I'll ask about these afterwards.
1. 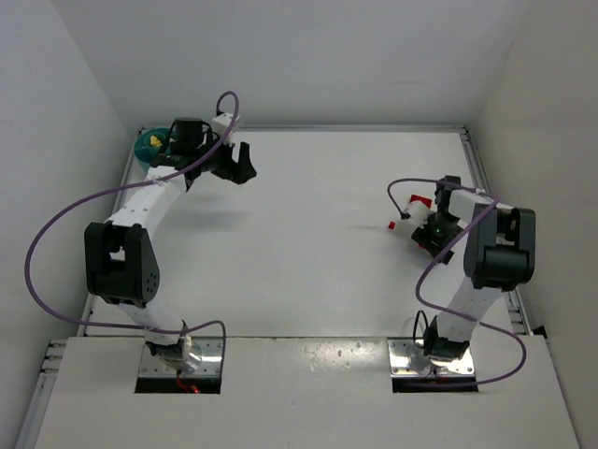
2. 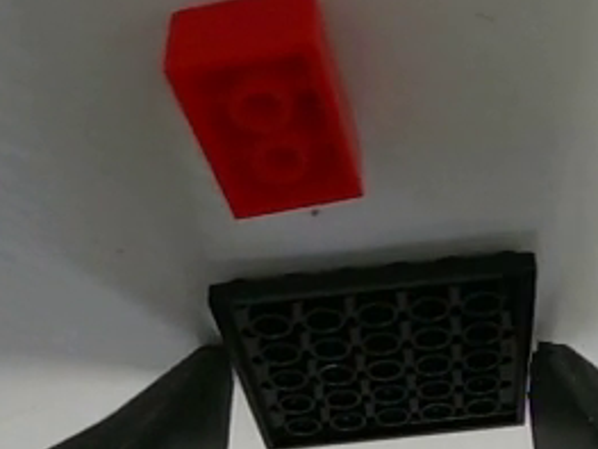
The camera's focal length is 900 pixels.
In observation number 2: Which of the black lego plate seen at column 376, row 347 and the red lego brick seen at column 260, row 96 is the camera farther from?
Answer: The black lego plate
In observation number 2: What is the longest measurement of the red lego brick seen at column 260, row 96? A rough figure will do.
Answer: Roughly 1 in
